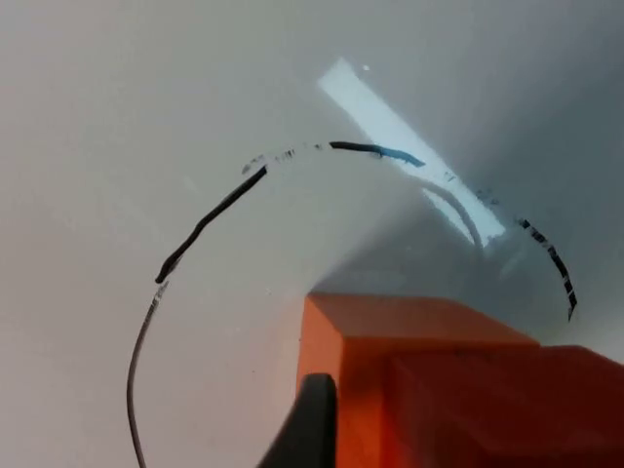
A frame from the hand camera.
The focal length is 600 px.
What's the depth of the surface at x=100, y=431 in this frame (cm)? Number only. 17.8
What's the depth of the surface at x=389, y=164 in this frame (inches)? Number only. 7.3
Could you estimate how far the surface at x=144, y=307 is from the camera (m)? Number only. 0.176
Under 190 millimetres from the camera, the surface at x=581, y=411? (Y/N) Y.
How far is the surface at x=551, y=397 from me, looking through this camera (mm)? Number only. 113
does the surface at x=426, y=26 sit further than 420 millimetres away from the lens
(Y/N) N.
